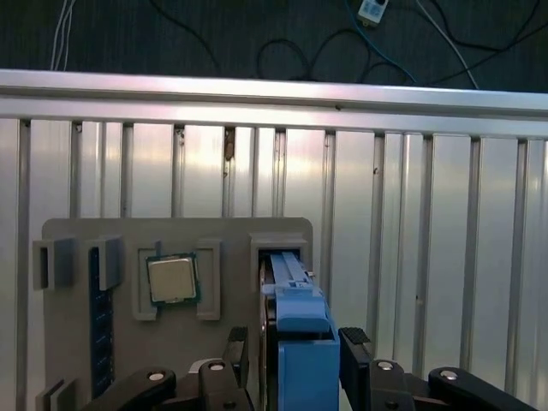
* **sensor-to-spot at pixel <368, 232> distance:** 273 mm.
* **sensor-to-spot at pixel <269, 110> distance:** 268 mm.
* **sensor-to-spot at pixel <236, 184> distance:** 268 mm.
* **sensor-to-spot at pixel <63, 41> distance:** 1081 mm.
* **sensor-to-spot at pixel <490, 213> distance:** 276 mm.
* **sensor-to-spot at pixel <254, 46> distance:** 1098 mm.
